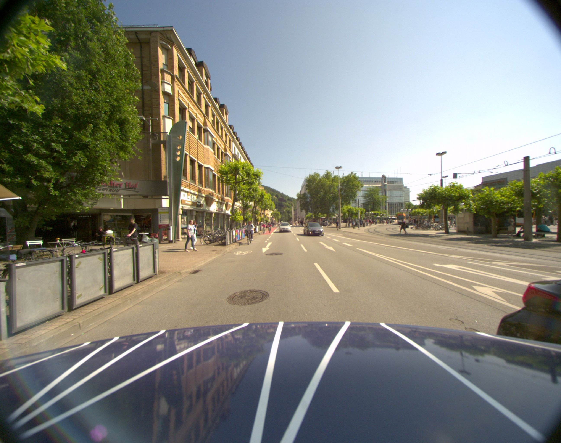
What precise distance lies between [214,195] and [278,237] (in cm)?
909

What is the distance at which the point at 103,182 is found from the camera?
9352 mm

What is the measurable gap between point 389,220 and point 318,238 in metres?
67.8

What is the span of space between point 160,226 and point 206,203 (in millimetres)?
7170

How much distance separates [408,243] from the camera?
46.4 feet

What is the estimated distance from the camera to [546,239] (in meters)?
14.4

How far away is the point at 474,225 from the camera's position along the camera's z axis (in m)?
21.2

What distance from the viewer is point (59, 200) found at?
838 centimetres

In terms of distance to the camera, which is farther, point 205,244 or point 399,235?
point 399,235

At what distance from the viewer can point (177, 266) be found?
7.75m

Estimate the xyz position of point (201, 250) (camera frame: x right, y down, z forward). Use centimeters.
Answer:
(-468, 156, 1156)

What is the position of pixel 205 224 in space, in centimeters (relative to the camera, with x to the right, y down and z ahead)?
(-803, 10, 2089)

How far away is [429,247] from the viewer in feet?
39.5

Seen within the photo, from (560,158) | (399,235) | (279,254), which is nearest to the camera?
(279,254)

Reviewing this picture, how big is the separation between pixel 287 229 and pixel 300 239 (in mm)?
11740

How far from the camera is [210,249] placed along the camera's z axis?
38.8 feet

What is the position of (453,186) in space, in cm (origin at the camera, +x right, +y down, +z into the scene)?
(1898, -409, 2169)

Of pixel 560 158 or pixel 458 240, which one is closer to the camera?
pixel 458 240

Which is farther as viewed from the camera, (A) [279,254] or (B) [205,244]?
(B) [205,244]

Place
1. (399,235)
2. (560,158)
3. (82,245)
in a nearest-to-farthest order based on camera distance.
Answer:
(82,245), (399,235), (560,158)

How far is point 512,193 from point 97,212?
103 ft

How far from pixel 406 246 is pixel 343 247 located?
12.9ft

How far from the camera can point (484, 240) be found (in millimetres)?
15362
